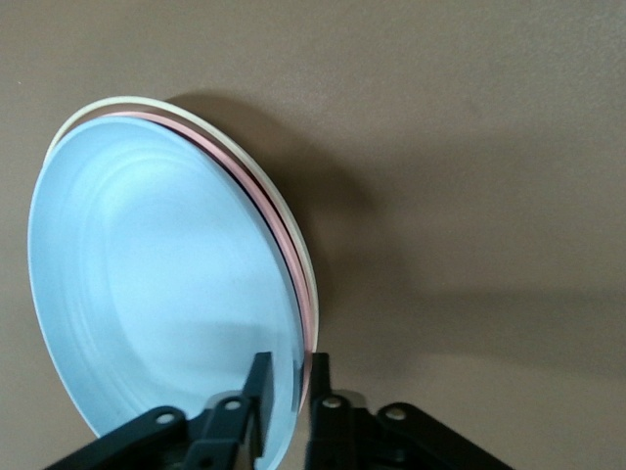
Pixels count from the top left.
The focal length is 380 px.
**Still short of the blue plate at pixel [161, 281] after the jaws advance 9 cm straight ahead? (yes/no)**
No.

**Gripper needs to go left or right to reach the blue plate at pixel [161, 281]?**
Left.

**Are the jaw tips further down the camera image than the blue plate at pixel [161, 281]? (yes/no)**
Yes.

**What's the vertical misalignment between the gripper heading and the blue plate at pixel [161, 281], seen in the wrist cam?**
Up 2.9 cm.

